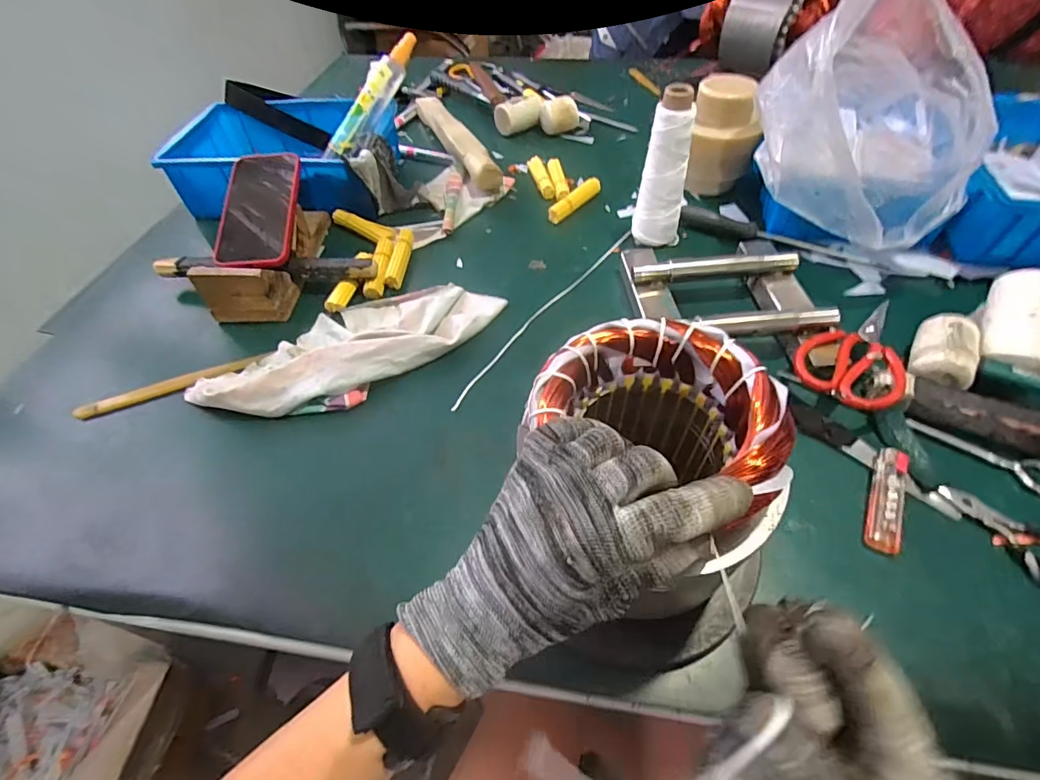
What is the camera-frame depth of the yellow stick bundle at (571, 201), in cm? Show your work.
Opposite edges: (548, 220), (600, 180)
True size parallel to the image plane ≈ 9.1 cm
Size in pixels = √((600 - 548)² + (220 - 180)²) = 66 px
Focal length ≈ 490 px
Depth = focal length × true size / size in pixels = 490 × 9.1 / 66 = 67.6 cm
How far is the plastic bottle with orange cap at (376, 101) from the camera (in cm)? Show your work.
Opposite edges: (409, 31), (341, 156)
True size parallel to the image plane ≈ 20.9 cm
Size in pixels = √((409 - 341)² + (156 - 31)²) = 142 px
Depth = focal length × true size / size in pixels = 490 × 20.9 / 142 = 72.1 cm
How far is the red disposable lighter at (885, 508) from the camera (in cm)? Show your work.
Opposite edges: (892, 448), (880, 553)
True size parallel to the image plane ≈ 8.4 cm
Size in pixels = √((892 - 880)² + (553 - 448)²) = 106 px
Depth = focal length × true size / size in pixels = 490 × 8.4 / 106 = 38.8 cm
